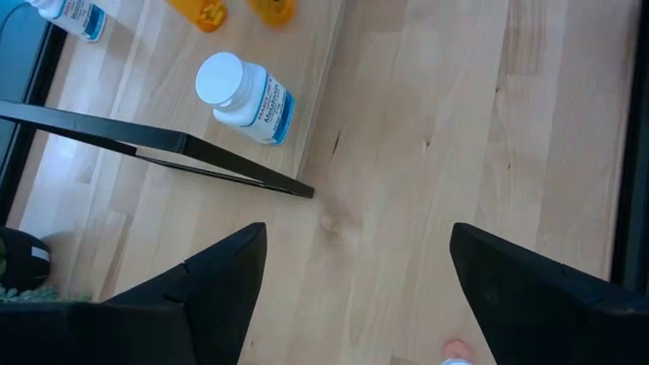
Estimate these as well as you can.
how far left right up down to get on the black frame rail near [104, 132]
No need to be exact.
5 inches left; 1 inch up
Looking at the gripper, is the white bottle near [250, 101] off to its left or its right?
left
If we only count the gripper's forward direction, how far is the white bottle near [250, 101] from the fingertips? No need to be exact.
6 inches
How far must the end effector move forward until its tips are level with the black frame rail near [104, 132]? No need to be exact.
3 inches
